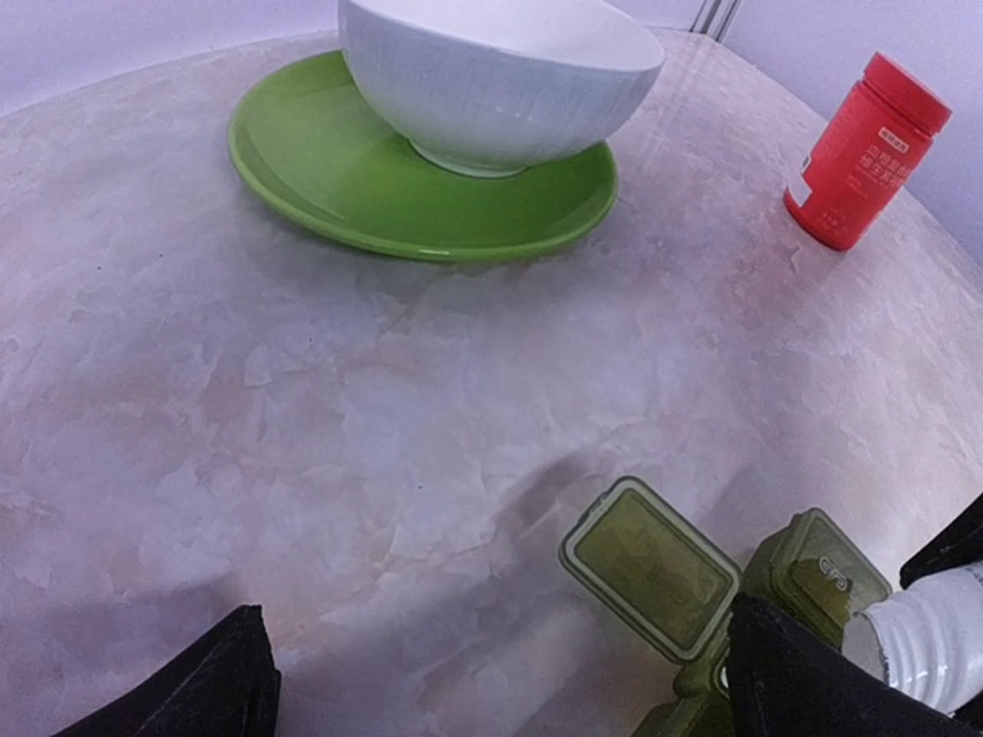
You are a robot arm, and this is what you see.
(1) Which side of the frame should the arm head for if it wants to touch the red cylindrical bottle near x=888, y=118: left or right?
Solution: right
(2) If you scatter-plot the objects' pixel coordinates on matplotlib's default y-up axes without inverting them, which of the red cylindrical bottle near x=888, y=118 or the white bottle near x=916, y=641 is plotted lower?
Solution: the red cylindrical bottle
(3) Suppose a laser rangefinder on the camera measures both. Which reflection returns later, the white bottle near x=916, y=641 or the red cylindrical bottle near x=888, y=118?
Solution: the red cylindrical bottle
